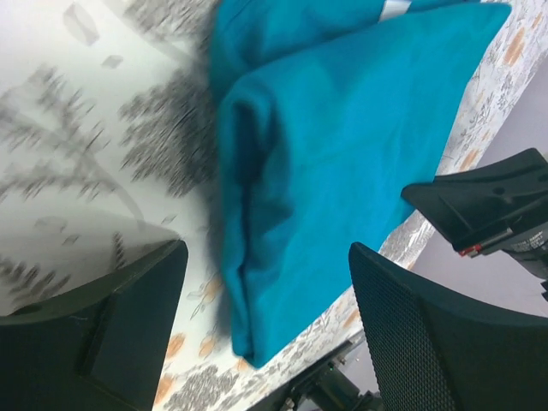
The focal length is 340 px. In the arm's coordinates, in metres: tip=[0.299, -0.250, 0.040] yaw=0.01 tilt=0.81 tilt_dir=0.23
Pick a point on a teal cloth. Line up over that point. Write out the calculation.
Teal cloth: at (337, 100)
Where the gripper would land: (255, 242)
Error right in the picture ≈ 0.042 m
Error up in the picture ≈ 0.057 m
Picture right, in the arm's axes = (cos(yaw), sin(yaw)) = (cos(0.01), sin(0.01)) = (1.000, 0.010)
Picture up, in the arm's axes = (-sin(yaw), cos(yaw)) = (-0.010, 1.000)
Move = error right × picture right + error up × picture up = 0.042 × (1.000, 0.010) + 0.057 × (-0.010, 1.000) = (0.041, 0.057) m
Goal = tip + move = (0.299, -0.250) + (0.041, 0.057) = (0.340, -0.193) m
Distance to move = √(0.041² + 0.057²) = 0.070 m
Lined up before the move (within 0.02 m)? 0.070 ≥ 0.02, so no
